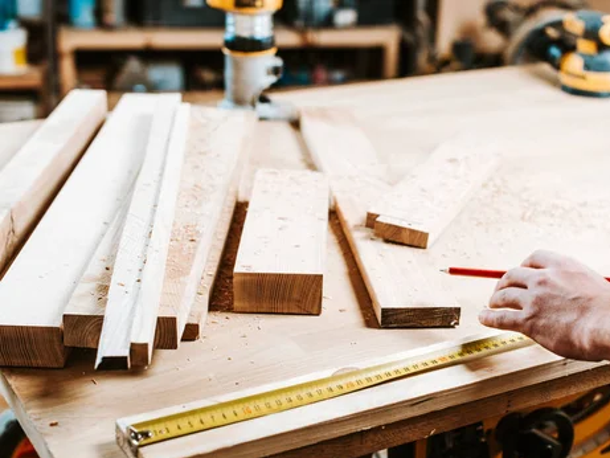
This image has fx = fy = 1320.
What distance is the yellow tape measure from the camera at?
Options: 106 cm | 51 cm
106 cm
Which object lies further away from the lens, the red pencil or the wooden plank at pixel (339, 412)?
Options: the red pencil | the wooden plank
the red pencil
Please estimate how far the wooden plank at pixel (339, 412) lies from the red pencil at pixel (502, 272).
Options: 27 cm | 42 cm
27 cm
